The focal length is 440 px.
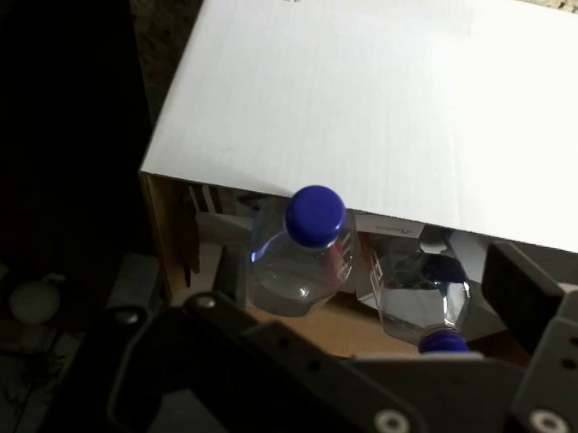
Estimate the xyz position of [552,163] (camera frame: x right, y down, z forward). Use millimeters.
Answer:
(175, -35, 295)

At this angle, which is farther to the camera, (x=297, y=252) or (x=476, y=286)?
(x=476, y=286)

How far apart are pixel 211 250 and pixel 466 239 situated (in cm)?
22.3

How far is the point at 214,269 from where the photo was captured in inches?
16.74

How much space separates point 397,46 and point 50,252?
2.47m

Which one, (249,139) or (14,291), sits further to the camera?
(14,291)

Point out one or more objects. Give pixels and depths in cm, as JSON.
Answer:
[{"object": "box wall", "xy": [379, 108], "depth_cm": 29.1}]

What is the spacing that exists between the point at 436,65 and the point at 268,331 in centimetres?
28.7

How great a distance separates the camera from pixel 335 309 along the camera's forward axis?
54.8cm

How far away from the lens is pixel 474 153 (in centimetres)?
28.5

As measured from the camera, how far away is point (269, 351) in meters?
0.09

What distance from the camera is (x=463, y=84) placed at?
1.042 feet

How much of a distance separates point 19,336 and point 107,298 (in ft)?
2.17

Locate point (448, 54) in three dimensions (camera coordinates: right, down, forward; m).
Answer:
(0.119, -0.122, 0.333)

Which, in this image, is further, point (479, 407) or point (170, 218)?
point (170, 218)

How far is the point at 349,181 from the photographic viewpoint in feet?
0.85

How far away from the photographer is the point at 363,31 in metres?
0.33

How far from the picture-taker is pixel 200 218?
1.154 ft
